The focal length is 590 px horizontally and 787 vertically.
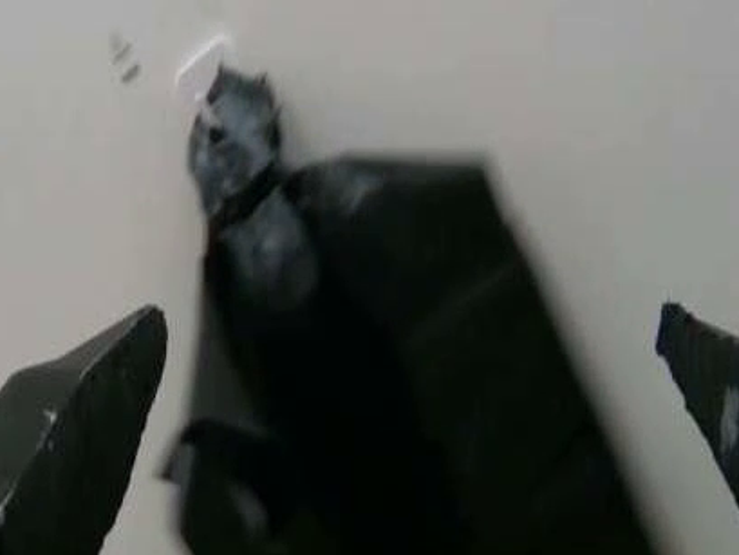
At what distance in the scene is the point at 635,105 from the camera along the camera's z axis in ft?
1.304

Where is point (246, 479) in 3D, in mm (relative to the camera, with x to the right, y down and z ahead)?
(-91, 112, 426)

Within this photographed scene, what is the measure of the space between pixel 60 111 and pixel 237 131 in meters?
0.156

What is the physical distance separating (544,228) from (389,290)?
0.114 meters

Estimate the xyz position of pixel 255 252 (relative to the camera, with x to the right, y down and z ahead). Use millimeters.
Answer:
(-77, -12, 396)

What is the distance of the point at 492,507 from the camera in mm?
408

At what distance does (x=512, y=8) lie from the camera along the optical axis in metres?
0.398

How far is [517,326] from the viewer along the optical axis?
37.7 centimetres

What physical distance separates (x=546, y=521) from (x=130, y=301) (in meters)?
0.333

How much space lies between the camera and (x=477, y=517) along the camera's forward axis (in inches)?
16.20

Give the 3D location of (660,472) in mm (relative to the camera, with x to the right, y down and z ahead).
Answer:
(210, 107, 428)

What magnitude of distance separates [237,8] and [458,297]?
0.711ft

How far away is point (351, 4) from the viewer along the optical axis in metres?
0.410

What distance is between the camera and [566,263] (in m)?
0.416

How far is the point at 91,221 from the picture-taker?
0.452 metres

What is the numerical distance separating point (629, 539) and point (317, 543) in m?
0.216

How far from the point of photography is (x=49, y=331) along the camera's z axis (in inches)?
18.42

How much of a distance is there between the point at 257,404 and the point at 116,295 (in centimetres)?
13.7
